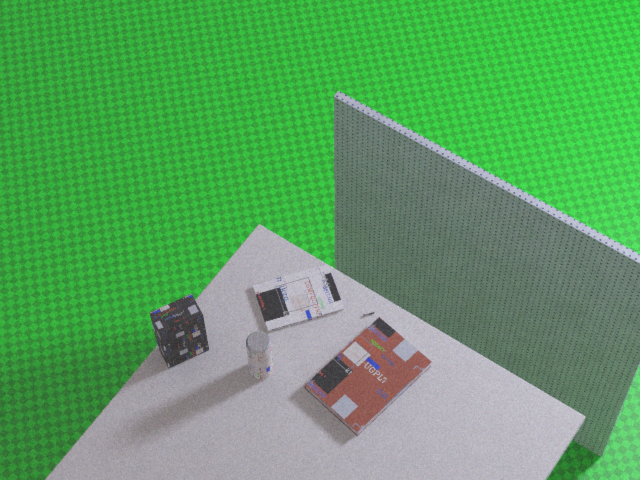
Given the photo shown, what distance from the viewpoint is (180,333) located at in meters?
3.027

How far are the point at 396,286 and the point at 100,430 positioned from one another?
1.117m

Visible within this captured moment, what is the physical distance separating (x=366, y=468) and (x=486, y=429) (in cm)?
27.3

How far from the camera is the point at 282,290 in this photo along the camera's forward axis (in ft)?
10.555

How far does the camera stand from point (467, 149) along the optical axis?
4.461m

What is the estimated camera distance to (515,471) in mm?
2994

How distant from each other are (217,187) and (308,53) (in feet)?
1.948

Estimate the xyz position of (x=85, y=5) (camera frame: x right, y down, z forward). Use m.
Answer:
(-0.788, -0.788, 4.786)

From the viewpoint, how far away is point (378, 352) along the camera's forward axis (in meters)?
3.120

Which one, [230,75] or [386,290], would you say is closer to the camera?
[386,290]

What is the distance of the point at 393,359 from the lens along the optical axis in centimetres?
311.0

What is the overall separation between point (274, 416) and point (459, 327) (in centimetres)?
92.9

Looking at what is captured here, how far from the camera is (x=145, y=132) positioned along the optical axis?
4510mm

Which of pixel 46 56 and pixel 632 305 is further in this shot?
pixel 46 56

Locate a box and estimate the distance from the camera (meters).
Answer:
(179, 330), 3.014 meters

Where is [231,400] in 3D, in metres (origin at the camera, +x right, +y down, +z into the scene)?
(-0.192, 0.348, 3.087)

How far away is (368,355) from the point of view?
311.6cm

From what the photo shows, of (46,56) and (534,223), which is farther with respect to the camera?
(46,56)
